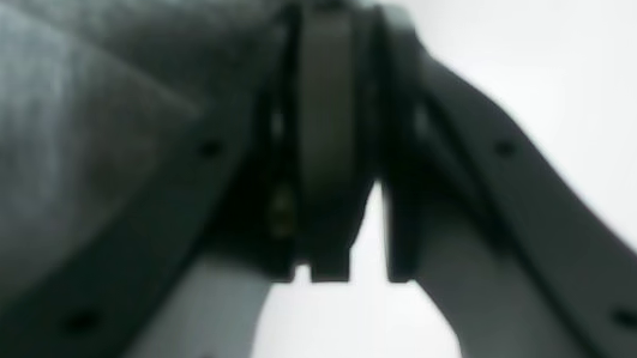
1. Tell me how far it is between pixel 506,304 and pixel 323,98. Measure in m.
Approx. 0.039 m
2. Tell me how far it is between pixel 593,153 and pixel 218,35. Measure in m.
Approx. 0.186 m
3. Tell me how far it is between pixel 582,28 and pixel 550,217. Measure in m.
Approx. 0.207 m
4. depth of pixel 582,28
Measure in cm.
Approx. 25.1 cm
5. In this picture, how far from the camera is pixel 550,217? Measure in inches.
Approx. 2.8 in
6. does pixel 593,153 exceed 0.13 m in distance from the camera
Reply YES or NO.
YES
